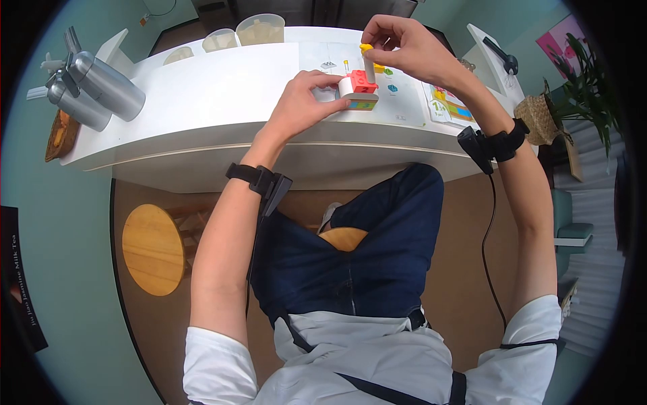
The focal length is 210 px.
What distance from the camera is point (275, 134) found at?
27.1 centimetres

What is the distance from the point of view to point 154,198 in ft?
3.194

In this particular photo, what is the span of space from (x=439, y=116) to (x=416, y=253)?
1.019ft

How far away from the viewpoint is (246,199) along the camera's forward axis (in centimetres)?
25.0

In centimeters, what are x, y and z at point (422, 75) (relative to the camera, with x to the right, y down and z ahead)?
(11.8, -14.1, 17.3)

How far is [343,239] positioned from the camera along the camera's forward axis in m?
0.523

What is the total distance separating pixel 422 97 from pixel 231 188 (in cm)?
39.4

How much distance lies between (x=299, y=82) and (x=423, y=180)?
434 millimetres

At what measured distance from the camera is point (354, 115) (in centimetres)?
32.9

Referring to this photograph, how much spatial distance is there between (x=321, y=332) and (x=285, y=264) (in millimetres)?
172

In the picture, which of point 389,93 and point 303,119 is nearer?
point 303,119

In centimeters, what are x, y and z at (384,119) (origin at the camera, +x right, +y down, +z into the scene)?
(12.4, -15.0, 33.4)

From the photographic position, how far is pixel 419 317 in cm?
34.2

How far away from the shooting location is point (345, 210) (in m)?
0.727

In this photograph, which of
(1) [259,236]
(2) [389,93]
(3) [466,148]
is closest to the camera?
(3) [466,148]

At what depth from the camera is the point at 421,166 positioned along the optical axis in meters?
0.553

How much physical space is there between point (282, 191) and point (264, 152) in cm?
7.3

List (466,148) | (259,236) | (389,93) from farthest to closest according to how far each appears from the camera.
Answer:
(259,236), (389,93), (466,148)

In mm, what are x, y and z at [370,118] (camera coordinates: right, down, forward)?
(97, -148, 332)

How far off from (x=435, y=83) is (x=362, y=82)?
0.364 ft

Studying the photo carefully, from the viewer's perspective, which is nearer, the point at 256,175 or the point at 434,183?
the point at 256,175

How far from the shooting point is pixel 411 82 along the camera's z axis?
0.345 m
